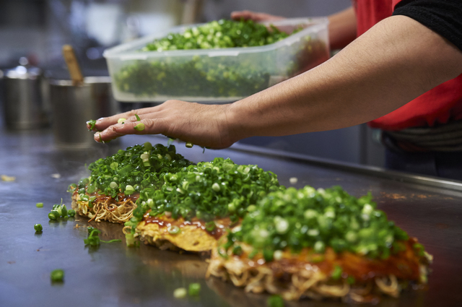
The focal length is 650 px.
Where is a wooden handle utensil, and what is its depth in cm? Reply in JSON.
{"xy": [73, 65], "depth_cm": 118.4}
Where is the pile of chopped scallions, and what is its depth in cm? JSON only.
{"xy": [316, 225], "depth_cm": 65.0}
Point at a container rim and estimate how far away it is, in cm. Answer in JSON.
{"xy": [217, 52], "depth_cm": 98.0}
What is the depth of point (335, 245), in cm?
64.5
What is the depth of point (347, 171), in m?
1.040
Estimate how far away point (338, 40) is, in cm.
114.4
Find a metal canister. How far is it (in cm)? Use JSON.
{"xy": [79, 109], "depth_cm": 121.0}
